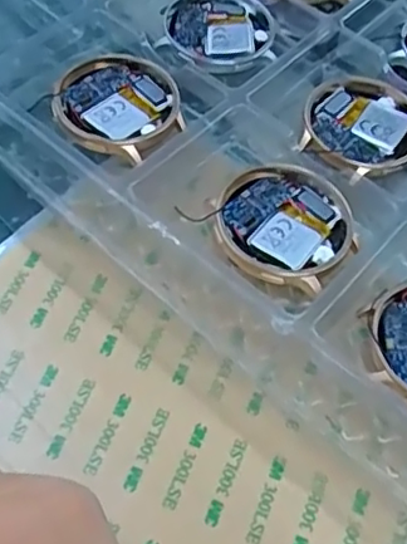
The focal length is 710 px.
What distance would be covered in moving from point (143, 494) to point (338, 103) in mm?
152

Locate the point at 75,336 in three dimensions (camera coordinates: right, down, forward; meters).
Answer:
(-0.043, 0.021, 0.241)

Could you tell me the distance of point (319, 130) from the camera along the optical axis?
0.254 meters

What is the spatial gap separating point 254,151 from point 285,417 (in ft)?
0.318

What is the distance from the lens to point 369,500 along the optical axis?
21.7 centimetres

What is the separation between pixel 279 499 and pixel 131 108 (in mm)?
140

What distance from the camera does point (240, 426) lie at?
0.750 feet

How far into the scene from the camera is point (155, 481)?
22.0cm

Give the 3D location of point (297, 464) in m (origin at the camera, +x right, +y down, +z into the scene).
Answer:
(0.029, 0.058, 0.223)

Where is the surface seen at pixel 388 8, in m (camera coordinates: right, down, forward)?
(0.083, -0.118, 0.306)

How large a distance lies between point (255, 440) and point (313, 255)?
0.197 feet

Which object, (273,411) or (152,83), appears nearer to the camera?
(273,411)

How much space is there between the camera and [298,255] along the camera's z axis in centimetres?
22.2

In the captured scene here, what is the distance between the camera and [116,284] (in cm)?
24.9

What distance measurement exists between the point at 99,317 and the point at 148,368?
2.5cm

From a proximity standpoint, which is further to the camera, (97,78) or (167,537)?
(97,78)

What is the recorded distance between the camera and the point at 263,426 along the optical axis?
0.750 ft

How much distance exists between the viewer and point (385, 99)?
0.869 ft

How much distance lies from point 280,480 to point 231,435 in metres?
0.020

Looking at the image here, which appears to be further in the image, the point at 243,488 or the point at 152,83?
the point at 152,83

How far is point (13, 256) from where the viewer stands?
0.253 meters
